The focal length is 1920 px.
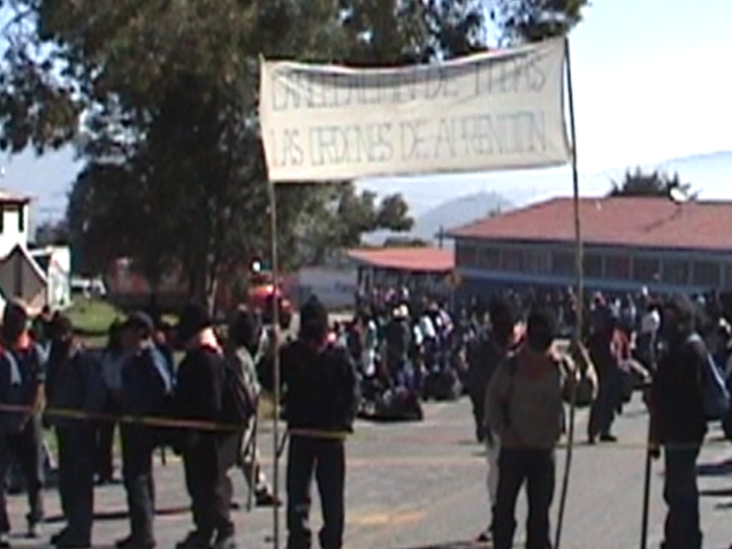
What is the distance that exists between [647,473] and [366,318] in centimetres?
2228

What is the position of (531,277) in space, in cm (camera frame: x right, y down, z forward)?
(618, 13, 7170)

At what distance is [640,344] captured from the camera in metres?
38.8

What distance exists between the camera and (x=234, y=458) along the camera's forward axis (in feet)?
49.4

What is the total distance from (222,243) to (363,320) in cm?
1281

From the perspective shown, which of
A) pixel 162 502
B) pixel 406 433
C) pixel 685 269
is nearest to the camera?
pixel 162 502

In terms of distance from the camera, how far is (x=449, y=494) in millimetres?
18665

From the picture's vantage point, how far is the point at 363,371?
3323 cm

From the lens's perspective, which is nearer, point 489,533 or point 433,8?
point 489,533

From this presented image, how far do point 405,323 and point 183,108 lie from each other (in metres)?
9.41

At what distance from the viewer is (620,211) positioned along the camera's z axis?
3045 inches

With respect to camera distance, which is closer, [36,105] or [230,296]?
[36,105]

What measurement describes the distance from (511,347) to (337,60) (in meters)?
15.6

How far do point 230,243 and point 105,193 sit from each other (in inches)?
214

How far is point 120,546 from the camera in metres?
14.3

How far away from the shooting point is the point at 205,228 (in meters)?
47.8

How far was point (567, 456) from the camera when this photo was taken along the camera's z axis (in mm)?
13904

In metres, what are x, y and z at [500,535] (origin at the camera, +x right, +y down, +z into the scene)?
(0.91, 1.78, 13.05)

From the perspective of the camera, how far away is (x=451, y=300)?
60187 mm

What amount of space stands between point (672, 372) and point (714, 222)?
193 feet

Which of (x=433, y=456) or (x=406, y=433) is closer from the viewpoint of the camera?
(x=433, y=456)

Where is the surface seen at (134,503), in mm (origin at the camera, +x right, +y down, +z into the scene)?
(-1714, 1694, 14257)

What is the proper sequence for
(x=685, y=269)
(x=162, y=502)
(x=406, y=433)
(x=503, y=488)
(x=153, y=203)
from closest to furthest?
(x=503, y=488)
(x=162, y=502)
(x=406, y=433)
(x=153, y=203)
(x=685, y=269)
